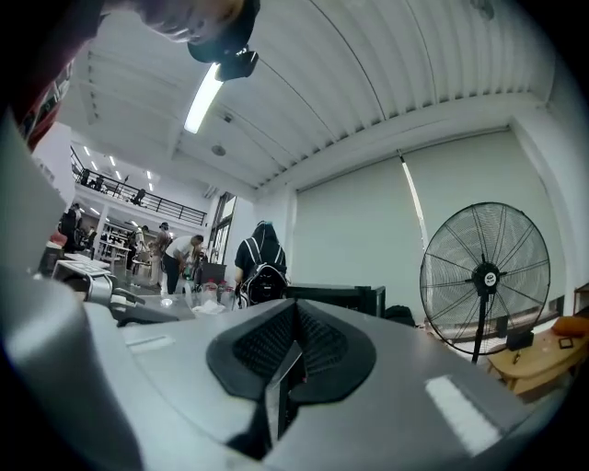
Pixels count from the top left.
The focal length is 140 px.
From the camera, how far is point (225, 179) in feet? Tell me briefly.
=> Around 8.8 feet.
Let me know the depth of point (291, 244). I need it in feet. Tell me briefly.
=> Approximately 7.3 feet.
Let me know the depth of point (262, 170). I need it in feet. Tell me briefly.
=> About 8.5 feet from the camera.
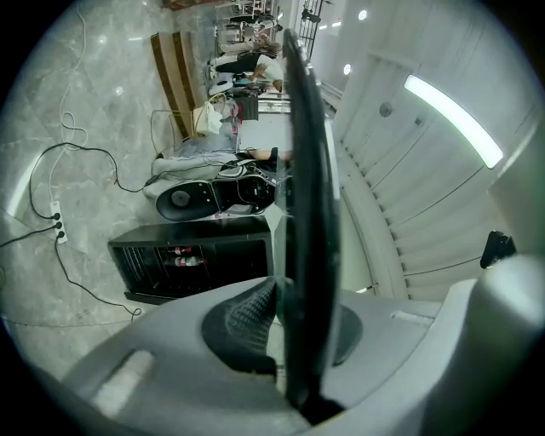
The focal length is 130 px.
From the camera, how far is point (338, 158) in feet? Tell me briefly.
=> Around 7.7 feet.
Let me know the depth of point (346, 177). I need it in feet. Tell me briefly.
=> Approximately 7.1 feet.
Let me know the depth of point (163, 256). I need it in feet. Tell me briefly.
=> About 2.1 feet from the camera.
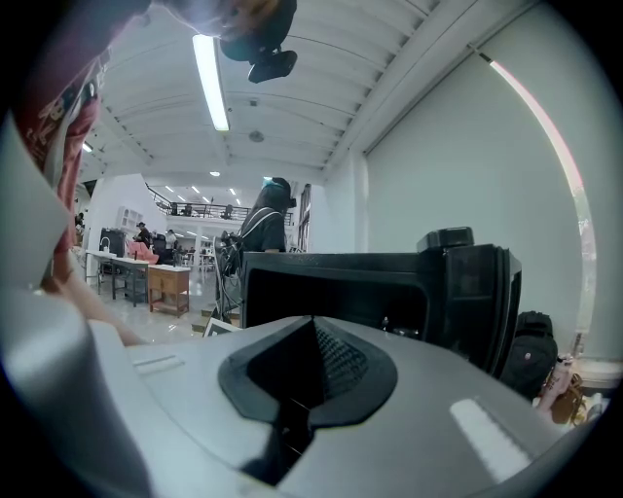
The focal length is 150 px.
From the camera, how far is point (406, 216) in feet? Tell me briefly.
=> Around 4.0 feet.
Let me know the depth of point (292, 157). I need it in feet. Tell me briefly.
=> Approximately 8.4 feet.
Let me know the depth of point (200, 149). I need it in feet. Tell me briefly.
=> About 6.7 feet from the camera.
